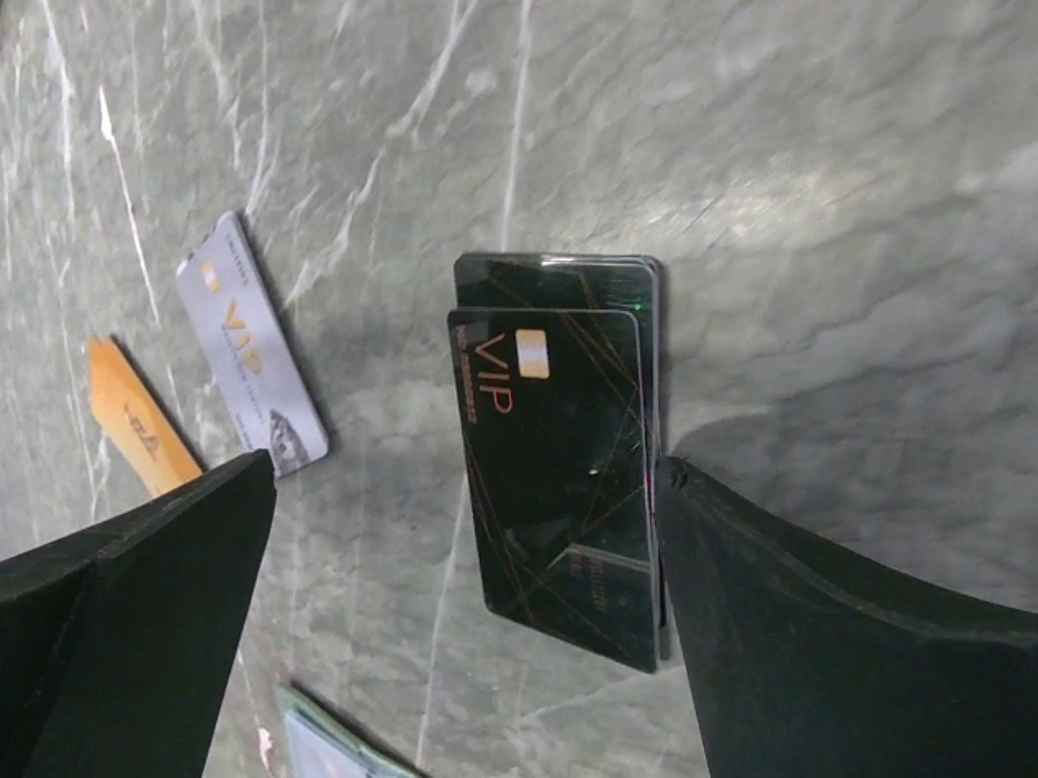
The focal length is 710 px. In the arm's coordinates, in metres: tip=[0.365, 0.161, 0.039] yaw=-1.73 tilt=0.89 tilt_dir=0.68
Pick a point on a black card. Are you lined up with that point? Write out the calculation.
Black card: pixel (549, 385)
Going straight down, the gripper lands at: (543, 433)
Offset right in the picture ~ 0.002 m
Offset up in the picture ~ 0.012 m
Picture right, in the arm's axes = (cos(yaw), sin(yaw)) = (cos(-1.73), sin(-1.73)) = (-0.159, -0.987)
Picture up, in the arm's axes = (-sin(yaw), cos(yaw)) = (0.987, -0.159)
Move = offset right * picture right + offset up * picture up = 0.002 * (-0.159, -0.987) + 0.012 * (0.987, -0.159) = (0.012, -0.004) m
Goal = tip + move = (0.365, 0.161) + (0.012, -0.004) = (0.377, 0.157) m
Length of the move = sqrt(0.012**2 + (-0.004)**2) = 0.013 m
Lined up (within 0.02 m)? 0.013 < 0.02, so yes
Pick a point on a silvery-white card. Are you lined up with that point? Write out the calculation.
Silvery-white card: pixel (269, 405)
Going straight down, the gripper lands at: (543, 433)
Offset right in the picture ~ -0.117 m
Offset up in the picture ~ -0.022 m (measured parallel to the ground, though from here the point appears above the landing spot)
Picture right, in the arm's axes = (cos(yaw), sin(yaw)) = (cos(-1.73), sin(-1.73)) = (-0.159, -0.987)
Picture up, in the arm's axes = (-sin(yaw), cos(yaw)) = (0.987, -0.159)
Move = offset right * picture right + offset up * picture up = -0.117 * (-0.159, -0.987) + (-0.022) * (0.987, -0.159) = (-0.003, 0.119) m
Goal = tip + move = (0.365, 0.161) + (-0.003, 0.119) = (0.362, 0.280) m
Length of the move = sqrt((-0.003)**2 + 0.119**2) = 0.119 m
Lined up (within 0.02 m)? 0.119 >= 0.02, so no
